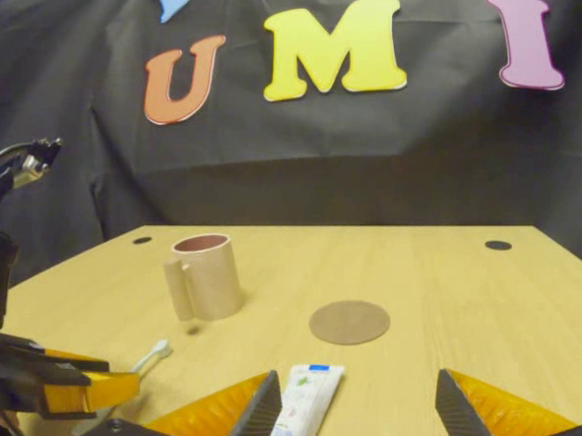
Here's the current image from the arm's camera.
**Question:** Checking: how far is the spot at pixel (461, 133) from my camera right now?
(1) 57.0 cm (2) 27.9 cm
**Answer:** 1

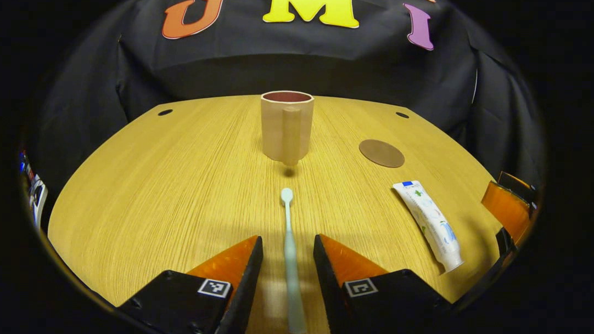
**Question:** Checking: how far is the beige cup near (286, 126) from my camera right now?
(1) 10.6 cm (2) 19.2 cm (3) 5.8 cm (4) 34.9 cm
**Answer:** 2

